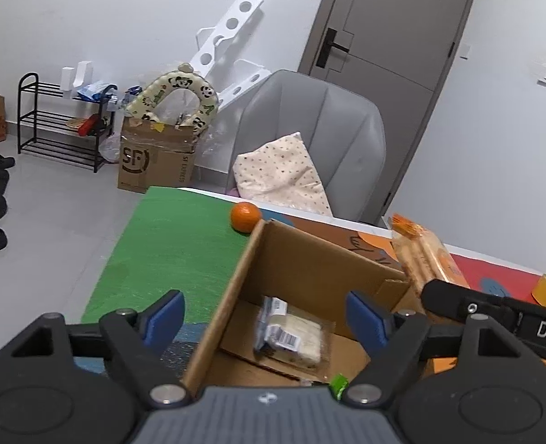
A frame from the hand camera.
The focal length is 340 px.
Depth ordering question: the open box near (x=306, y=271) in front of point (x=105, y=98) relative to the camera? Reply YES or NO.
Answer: YES
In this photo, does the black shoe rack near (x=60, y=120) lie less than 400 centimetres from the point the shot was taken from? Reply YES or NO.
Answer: YES
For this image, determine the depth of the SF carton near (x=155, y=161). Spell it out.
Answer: one hundred sixty-five centimetres
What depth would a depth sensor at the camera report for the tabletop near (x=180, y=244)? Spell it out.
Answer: forty centimetres
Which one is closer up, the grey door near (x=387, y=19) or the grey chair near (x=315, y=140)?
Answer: the grey chair
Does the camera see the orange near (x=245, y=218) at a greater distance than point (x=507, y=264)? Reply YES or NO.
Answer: NO
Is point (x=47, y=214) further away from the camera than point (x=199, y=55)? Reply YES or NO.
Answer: NO
